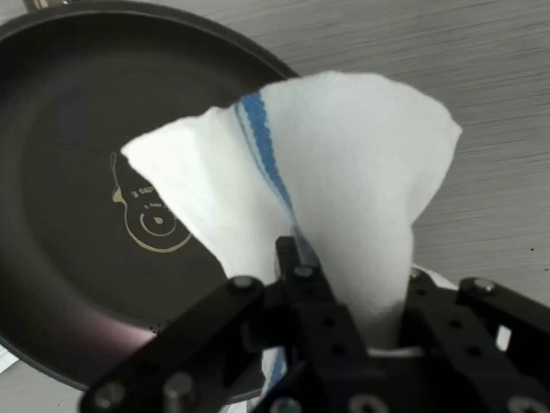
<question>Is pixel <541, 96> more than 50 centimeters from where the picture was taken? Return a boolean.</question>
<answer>False</answer>
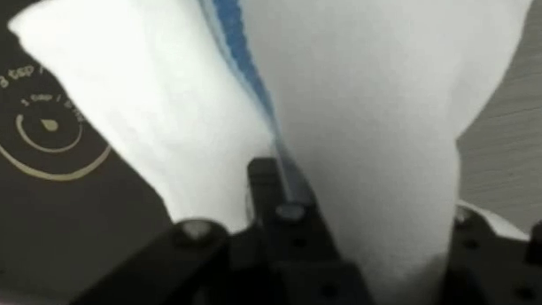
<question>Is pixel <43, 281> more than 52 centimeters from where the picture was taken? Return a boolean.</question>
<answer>False</answer>
